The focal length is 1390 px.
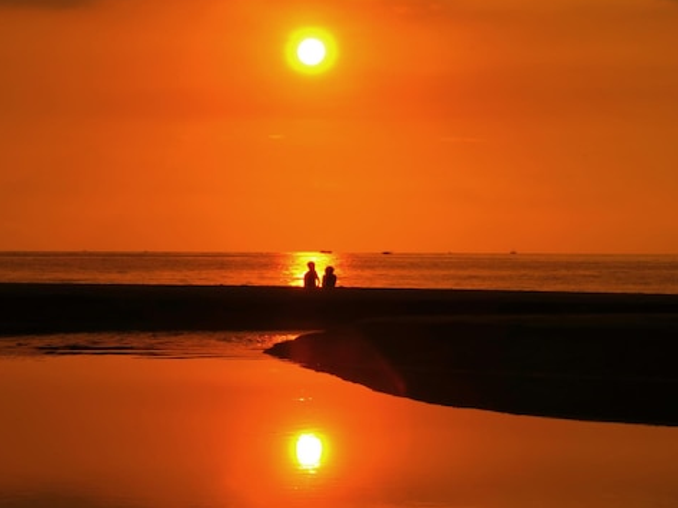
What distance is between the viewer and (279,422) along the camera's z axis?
83.7 feet

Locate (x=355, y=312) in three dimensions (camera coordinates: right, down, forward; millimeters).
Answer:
(686, 2417, 57923)

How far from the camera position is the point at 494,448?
22.7m

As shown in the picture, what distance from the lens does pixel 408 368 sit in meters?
35.1

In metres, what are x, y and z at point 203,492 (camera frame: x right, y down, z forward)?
(-1.81, 3.19, 18.62)

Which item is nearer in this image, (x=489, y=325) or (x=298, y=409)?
(x=298, y=409)

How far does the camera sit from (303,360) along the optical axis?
3929 centimetres

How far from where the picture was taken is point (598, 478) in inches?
790

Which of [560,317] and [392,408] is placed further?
[560,317]

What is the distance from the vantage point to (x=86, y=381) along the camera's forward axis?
32.6 meters

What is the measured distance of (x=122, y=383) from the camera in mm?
31940

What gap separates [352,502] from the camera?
18.0 meters

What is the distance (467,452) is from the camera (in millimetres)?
22295

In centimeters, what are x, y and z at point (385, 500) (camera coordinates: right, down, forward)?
(61, 322, 1827)

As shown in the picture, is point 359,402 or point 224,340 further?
point 224,340

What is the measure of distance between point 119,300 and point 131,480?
4423 centimetres

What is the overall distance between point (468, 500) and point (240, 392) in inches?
503

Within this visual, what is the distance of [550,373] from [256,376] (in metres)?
7.15

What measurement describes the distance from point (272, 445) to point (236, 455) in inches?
43.4

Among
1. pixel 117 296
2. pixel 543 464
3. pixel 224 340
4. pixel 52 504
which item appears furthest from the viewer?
pixel 117 296

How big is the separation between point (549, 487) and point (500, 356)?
593 inches

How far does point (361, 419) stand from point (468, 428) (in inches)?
84.0

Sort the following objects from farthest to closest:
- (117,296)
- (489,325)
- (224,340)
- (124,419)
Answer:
(117,296)
(224,340)
(489,325)
(124,419)
